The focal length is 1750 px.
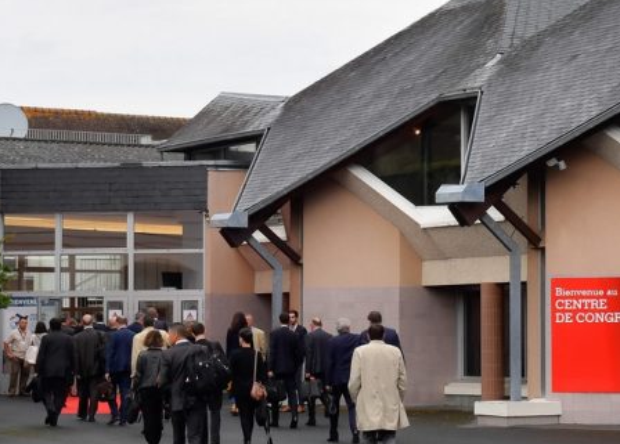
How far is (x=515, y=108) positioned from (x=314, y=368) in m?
6.42

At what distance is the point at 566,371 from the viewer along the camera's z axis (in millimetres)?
27409

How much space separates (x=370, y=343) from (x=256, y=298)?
19.7 metres

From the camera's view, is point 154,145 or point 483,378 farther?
point 154,145

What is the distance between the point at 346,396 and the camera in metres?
23.5

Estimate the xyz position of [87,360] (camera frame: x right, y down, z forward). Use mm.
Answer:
(-3399, 2119, 26655)

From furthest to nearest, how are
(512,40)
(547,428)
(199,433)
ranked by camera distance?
(512,40) → (547,428) → (199,433)

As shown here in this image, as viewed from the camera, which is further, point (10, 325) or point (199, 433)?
point (10, 325)

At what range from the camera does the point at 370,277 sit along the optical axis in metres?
32.8

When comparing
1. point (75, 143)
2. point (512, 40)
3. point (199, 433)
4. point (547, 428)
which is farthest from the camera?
point (75, 143)

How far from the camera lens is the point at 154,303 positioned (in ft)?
124

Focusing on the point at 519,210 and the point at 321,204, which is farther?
the point at 321,204

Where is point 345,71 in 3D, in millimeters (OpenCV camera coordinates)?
(769, -3293, 38216)

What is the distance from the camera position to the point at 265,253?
33771 mm

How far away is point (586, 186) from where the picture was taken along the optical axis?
89.7 feet

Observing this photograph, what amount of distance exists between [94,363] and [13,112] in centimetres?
2358

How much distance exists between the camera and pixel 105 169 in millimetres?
37555

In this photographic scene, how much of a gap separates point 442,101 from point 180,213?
8704 millimetres

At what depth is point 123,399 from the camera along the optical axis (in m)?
26.4

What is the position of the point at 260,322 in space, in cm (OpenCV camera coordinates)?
(-107, 219, 3792)

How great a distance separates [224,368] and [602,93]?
10649mm

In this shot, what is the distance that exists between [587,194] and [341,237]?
7402 millimetres

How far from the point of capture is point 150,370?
21455 mm
